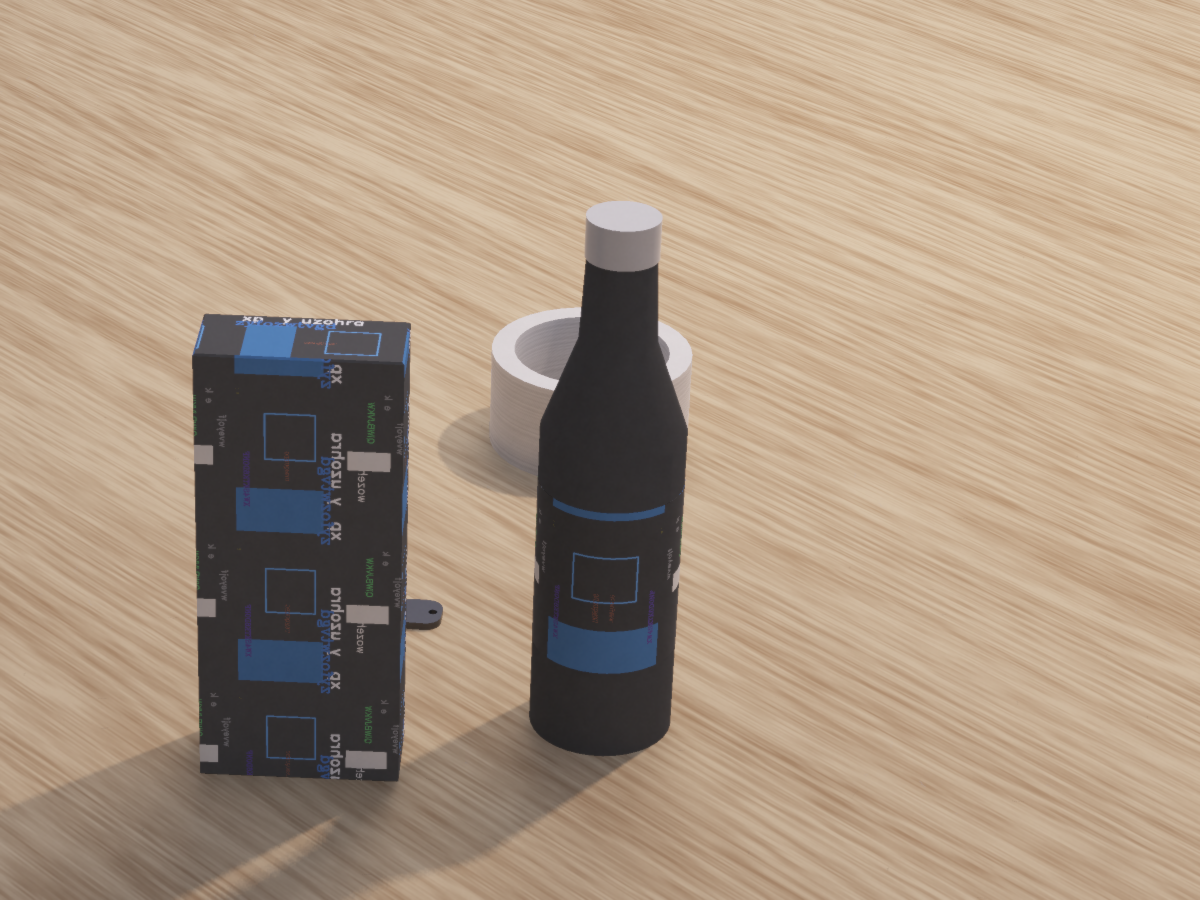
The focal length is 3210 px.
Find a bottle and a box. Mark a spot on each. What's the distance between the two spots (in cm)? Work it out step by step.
Bottle: at (610, 507), depth: about 128.0 cm
Box: at (301, 545), depth: about 126.0 cm
Gap in the image plane: about 12.2 cm
Depth gap = 128.0 - 126.0 = 2.0 cm
Straight-line distance = sqrt(gap in the image plane^2 + depth gap^2) = sqrt(12.2^2 + 2.0^2) = 12.4 cm
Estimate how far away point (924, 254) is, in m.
1.803
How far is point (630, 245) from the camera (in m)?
1.244
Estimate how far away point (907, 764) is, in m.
1.339
